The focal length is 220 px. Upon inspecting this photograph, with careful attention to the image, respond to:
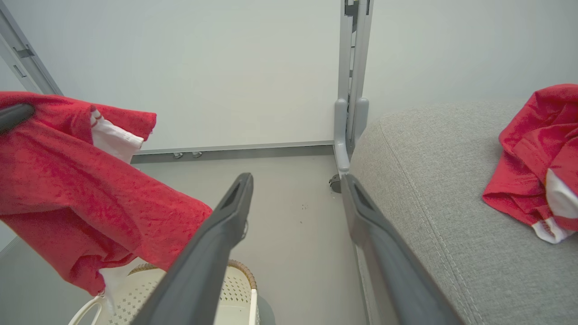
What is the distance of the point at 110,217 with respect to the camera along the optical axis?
0.641 feet

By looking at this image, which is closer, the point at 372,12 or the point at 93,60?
the point at 372,12

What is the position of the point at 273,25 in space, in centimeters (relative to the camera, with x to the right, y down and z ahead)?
(-4.1, -37.0, 59.6)

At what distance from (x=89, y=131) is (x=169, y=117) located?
25.69 inches

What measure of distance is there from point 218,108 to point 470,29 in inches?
30.13

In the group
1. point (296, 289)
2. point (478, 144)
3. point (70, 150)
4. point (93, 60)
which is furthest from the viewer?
point (93, 60)

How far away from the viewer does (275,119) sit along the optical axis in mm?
772

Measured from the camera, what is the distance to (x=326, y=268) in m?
0.532

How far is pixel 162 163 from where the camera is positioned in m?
0.944

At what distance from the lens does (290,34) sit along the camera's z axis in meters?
0.607

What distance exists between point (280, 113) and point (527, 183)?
63.5cm

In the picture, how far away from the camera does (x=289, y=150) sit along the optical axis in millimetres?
917

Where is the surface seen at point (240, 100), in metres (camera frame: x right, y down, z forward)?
(-0.157, -0.204, 0.733)

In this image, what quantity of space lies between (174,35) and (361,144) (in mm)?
597

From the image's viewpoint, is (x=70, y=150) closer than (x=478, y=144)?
Yes

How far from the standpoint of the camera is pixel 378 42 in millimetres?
604

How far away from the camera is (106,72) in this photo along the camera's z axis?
693 millimetres

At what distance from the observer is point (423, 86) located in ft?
2.195

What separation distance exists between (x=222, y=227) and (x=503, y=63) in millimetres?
890

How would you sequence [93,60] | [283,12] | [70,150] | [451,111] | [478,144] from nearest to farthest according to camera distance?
1. [70,150]
2. [478,144]
3. [451,111]
4. [283,12]
5. [93,60]

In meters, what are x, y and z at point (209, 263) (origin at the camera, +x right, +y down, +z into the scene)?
(-0.024, 0.031, 0.067)

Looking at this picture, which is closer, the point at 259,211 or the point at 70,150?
the point at 70,150

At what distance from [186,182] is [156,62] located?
41.7 centimetres
